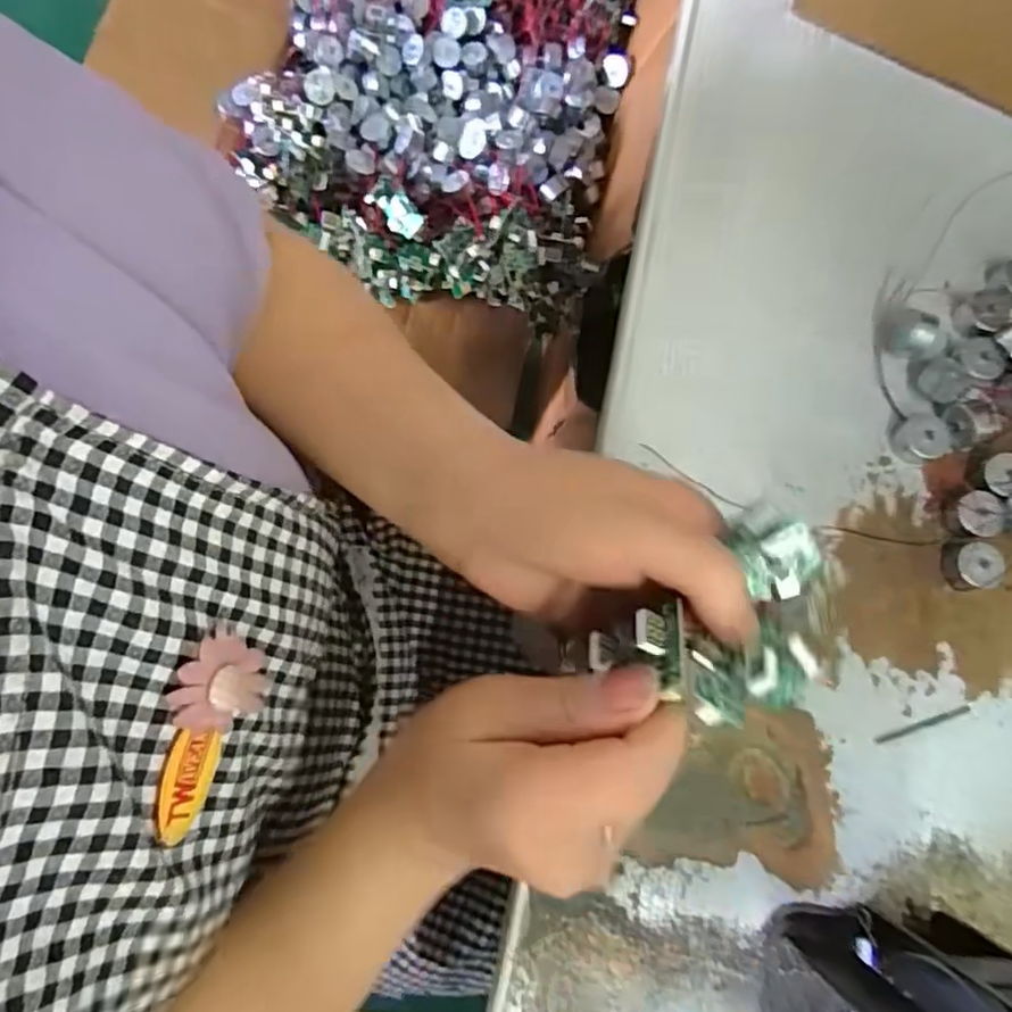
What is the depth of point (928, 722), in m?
0.327
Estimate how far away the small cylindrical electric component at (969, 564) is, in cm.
33.7
